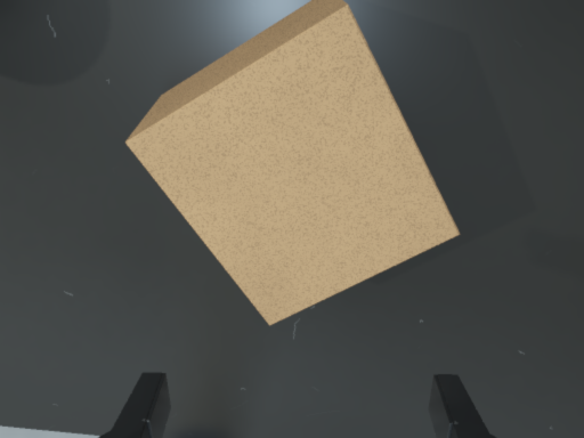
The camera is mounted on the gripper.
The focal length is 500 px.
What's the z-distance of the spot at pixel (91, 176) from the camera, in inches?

about 12.5 inches

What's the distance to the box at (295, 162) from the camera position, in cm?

about 22.9 centimetres

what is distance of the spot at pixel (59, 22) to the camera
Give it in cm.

about 27.4 centimetres

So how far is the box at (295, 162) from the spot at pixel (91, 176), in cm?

about 15.7 centimetres

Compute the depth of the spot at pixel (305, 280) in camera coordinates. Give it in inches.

about 10.2 inches

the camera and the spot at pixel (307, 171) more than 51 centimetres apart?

no

